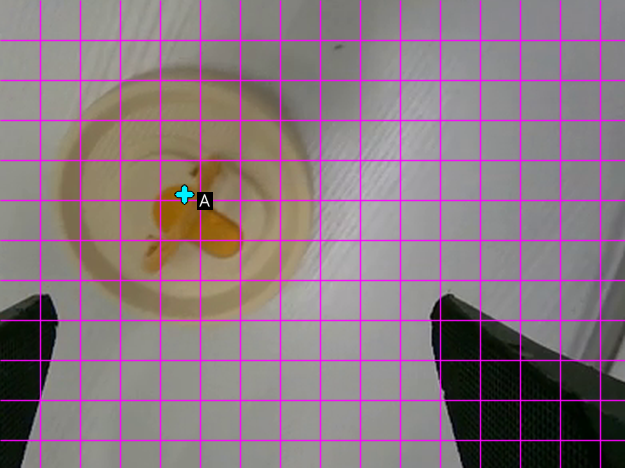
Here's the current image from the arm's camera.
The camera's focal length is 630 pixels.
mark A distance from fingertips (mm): 125
